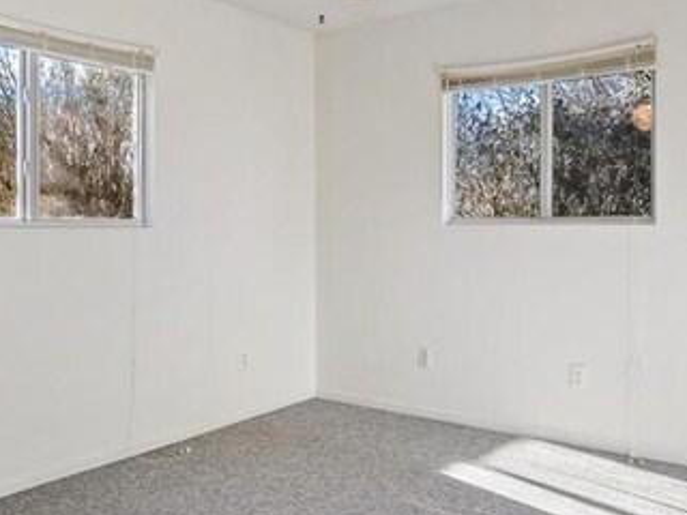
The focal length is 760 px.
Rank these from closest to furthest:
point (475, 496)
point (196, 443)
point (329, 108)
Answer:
point (475, 496) → point (196, 443) → point (329, 108)

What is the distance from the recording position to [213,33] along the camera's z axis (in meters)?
4.16

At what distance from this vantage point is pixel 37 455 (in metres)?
3.38

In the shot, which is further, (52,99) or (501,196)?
(501,196)

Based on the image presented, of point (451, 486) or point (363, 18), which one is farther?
point (363, 18)

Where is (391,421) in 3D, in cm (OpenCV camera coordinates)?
(28, 95, 438)

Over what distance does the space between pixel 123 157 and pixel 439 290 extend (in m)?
1.90

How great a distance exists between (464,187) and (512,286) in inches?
25.8

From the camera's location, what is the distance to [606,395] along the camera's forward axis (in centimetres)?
380

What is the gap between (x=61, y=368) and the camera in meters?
3.47

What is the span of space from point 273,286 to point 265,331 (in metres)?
0.28

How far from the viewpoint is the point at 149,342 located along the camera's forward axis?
385 cm

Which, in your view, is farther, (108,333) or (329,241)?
(329,241)

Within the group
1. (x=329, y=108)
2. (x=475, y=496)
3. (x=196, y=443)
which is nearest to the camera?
(x=475, y=496)

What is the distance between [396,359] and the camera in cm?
461

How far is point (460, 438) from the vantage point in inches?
159

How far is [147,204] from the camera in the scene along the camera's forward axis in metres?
3.84

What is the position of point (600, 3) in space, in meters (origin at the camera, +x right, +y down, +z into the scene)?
(1.29, -1.28, 3.77)

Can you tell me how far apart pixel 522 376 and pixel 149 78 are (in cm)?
251

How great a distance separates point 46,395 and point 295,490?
119 centimetres

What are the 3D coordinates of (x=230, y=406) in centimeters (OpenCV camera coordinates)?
(-64, 85, 435)

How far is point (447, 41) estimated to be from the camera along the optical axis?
4.33 meters

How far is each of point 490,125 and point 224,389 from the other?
213 cm
